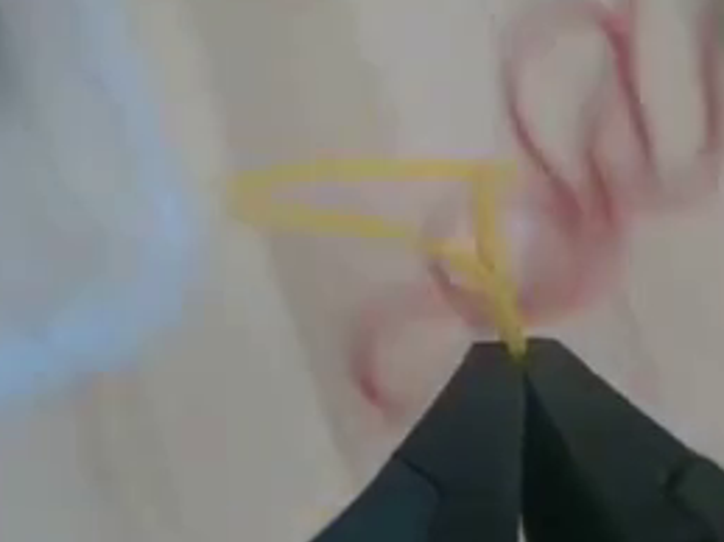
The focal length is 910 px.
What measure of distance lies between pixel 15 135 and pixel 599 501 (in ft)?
0.708

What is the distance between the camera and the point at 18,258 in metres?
0.245

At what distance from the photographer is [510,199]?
261mm

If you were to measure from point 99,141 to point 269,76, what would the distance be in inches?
1.95

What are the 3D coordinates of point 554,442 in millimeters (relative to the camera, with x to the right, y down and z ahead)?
(17, 15, 79)

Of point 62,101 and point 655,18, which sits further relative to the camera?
point 655,18

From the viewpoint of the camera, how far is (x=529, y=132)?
0.262m

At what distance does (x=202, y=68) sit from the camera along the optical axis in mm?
253

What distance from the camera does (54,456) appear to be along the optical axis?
245 millimetres

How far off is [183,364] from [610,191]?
131 mm

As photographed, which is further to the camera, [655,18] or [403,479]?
[655,18]

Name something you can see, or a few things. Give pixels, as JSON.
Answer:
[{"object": "yellow rubber band", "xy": [350, 194]}]

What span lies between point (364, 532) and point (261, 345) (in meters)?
0.190

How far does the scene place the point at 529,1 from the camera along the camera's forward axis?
264 mm

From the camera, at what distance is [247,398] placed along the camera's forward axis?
0.822 feet

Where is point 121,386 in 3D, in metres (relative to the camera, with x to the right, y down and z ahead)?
(-0.064, 0.031, 0.247)

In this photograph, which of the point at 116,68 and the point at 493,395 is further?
the point at 116,68

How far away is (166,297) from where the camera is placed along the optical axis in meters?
0.249
